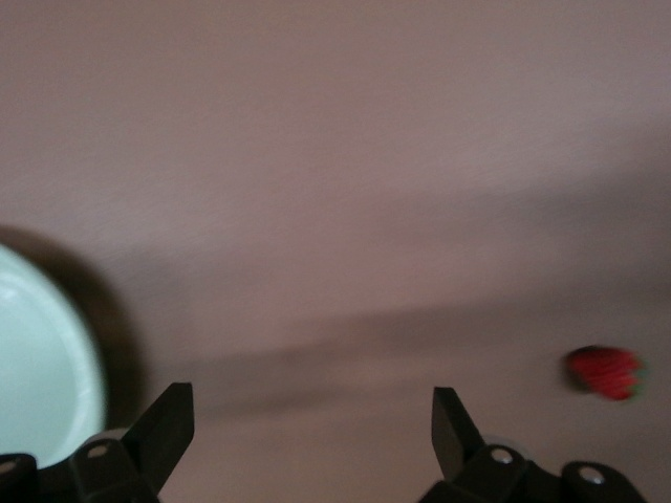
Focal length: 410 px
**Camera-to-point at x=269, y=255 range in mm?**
250 mm

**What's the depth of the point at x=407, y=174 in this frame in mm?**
247 mm

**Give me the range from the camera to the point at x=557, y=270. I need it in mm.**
252 mm

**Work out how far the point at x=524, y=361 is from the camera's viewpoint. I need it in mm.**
257 mm

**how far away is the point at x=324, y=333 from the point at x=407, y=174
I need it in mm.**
111 mm

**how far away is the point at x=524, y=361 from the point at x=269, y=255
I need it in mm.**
174 mm

